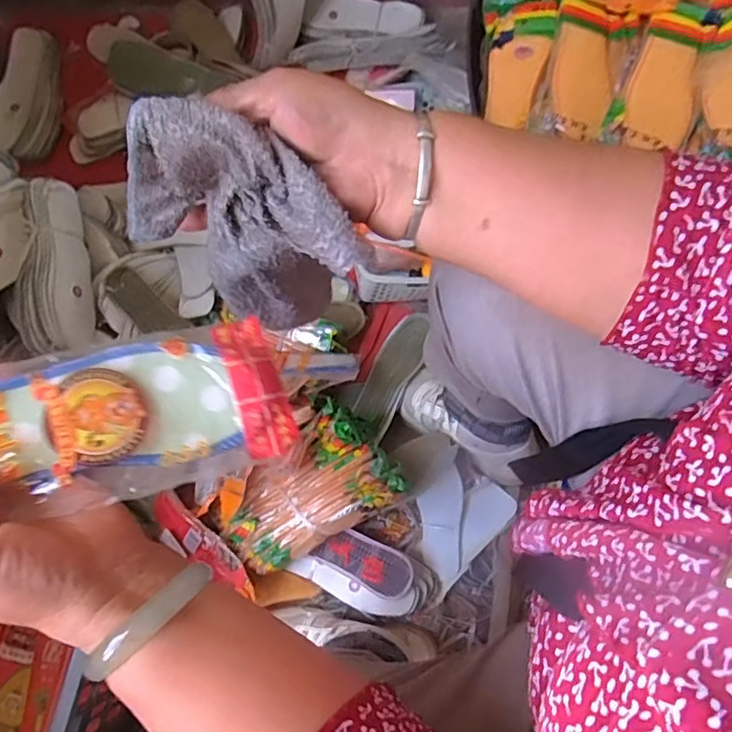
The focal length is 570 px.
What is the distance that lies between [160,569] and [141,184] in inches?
8.82

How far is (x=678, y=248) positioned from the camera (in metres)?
0.310

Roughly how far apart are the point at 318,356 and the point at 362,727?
0.549m

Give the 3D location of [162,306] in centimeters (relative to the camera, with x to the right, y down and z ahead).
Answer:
(-28.7, -7.7, 81.4)

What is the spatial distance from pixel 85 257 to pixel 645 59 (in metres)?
0.716

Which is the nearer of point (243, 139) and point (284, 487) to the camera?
point (243, 139)

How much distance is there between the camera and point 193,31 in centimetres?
106.7

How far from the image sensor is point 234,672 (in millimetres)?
250

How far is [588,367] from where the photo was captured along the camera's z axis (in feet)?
1.299

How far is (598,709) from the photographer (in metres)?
0.221

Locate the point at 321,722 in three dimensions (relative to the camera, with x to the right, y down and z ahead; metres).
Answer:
(-0.022, 0.172, 0.251)

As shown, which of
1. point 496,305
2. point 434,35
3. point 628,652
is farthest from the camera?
point 434,35

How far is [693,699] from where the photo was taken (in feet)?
0.585

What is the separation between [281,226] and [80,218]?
632 mm

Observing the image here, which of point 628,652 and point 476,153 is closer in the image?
point 628,652

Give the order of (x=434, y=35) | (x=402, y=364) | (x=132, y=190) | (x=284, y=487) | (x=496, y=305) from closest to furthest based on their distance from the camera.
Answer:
(x=132, y=190) → (x=496, y=305) → (x=284, y=487) → (x=402, y=364) → (x=434, y=35)

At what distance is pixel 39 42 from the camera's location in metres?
1.053

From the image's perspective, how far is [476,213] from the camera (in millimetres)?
322

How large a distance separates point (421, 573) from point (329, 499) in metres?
0.176

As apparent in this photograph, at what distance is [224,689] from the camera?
24.4cm

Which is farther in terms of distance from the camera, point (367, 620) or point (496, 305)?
point (367, 620)

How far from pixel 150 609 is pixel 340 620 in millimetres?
507

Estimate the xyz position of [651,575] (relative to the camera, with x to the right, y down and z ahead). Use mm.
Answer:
(126, 94, 245)
